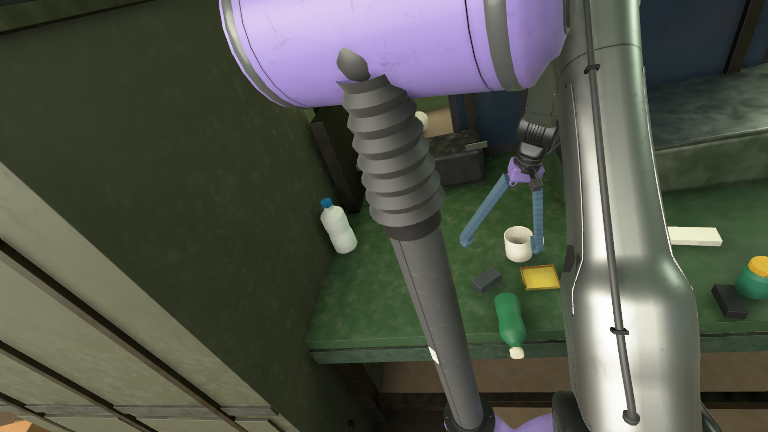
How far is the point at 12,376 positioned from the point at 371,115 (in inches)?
57.40

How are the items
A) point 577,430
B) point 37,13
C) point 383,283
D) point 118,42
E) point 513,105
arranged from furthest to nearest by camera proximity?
point 513,105 → point 383,283 → point 118,42 → point 37,13 → point 577,430

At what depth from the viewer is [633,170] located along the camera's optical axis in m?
0.314

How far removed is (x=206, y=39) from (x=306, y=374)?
1040mm

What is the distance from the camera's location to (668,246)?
0.312m

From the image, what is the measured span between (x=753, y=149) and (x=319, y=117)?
148.5 centimetres

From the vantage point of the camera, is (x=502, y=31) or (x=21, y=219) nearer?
(x=502, y=31)

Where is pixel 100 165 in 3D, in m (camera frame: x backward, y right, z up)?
(-0.578, -0.490, 0.087)

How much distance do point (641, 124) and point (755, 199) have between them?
48.07 inches

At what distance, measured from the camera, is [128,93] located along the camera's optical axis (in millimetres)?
646

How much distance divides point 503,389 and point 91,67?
1.899m

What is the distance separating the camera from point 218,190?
84.2 centimetres

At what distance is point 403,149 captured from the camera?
24.8 cm

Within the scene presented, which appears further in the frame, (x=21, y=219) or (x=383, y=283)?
(x=383, y=283)

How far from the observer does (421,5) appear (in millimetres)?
175

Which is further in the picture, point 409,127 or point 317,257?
point 317,257

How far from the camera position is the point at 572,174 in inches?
13.74

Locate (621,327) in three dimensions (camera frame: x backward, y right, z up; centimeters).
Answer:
(-29.3, 20.8, -9.8)

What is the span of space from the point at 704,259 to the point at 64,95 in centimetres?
154.2

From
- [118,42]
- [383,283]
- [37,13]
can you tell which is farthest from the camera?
[383,283]

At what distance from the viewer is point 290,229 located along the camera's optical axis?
1.145 metres

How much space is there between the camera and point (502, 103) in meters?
1.509

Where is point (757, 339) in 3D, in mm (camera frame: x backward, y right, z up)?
(-844, 943, -312)
